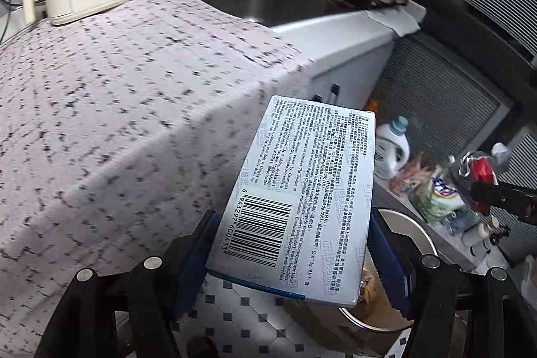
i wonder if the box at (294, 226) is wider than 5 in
no
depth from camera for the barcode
Maybe 3.9 in.
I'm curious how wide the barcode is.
About 0.8 in across.
